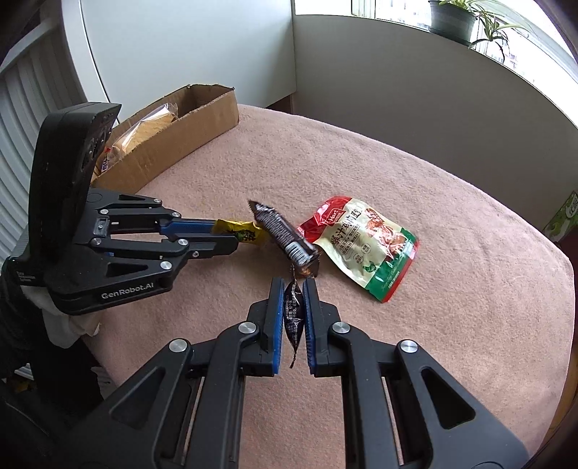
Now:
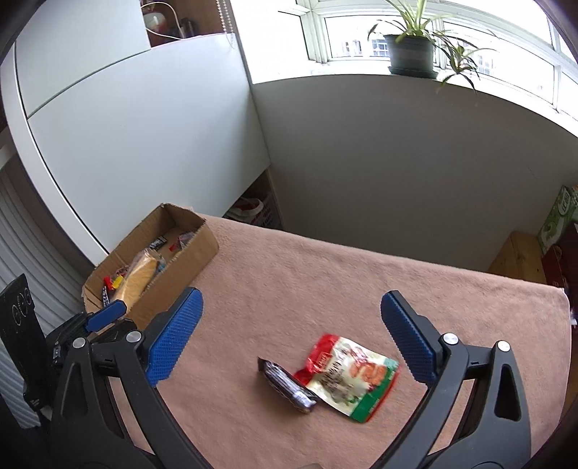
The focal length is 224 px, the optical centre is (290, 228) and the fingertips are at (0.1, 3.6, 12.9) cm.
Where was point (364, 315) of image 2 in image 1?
[382, 188]
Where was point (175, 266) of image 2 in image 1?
[192, 118]
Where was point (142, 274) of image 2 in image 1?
[154, 125]
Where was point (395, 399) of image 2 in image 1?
[414, 282]
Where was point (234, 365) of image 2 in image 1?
[229, 214]
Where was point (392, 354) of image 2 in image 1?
[411, 230]
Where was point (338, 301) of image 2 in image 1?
[356, 171]
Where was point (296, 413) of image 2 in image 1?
[292, 276]
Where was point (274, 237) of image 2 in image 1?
[297, 119]
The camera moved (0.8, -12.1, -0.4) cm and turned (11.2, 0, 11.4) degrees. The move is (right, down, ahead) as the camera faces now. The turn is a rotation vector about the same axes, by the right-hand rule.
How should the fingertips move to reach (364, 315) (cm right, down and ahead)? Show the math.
Same point in image 1: (382, 188)
Lens distortion: too large to triangulate
Depth: about 23.8 cm
Right of the camera: about 8.7 cm
Down from the camera: about 10.3 cm
Offset = (right, down, depth) - fingertips = (8.7, 10.3, 23.8) - (0.1, 3.6, 12.9) = (8.6, 6.7, 10.9) cm
Is that point where the fingertips would close? no
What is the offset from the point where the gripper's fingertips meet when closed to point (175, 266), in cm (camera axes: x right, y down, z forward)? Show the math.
Same point in image 1: (192, 118)
Lens distortion: too large to triangulate
Depth: about 28.1 cm
Right of the camera: about -16.2 cm
Down from the camera: about 5.4 cm
Offset = (right, down, depth) - fingertips = (-16.2, 5.4, 28.1) - (0.1, 3.6, 12.9) = (-16.3, 1.8, 15.2) cm
Is that point where the fingertips would close? no
